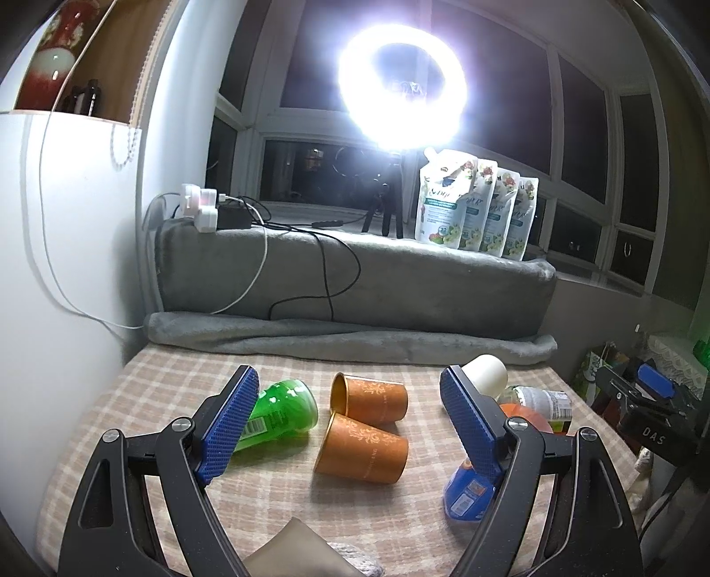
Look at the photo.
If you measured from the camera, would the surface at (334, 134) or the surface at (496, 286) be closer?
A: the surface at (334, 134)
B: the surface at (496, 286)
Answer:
B
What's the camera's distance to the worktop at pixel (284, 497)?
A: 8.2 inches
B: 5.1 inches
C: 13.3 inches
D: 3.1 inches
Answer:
A
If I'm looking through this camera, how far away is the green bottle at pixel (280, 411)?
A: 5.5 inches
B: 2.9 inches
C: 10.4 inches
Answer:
C
